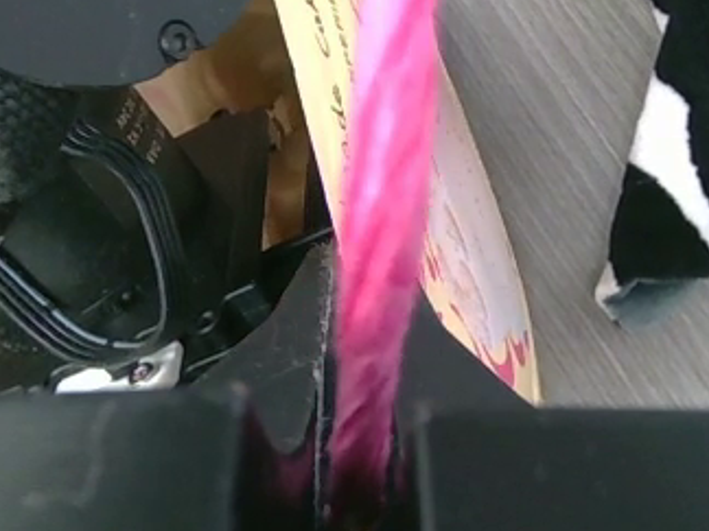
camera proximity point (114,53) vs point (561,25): point (114,53)
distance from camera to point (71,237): 6.7 inches
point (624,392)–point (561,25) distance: 6.7 inches
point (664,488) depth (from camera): 1.3 inches
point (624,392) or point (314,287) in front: point (314,287)
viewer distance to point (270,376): 3.6 inches
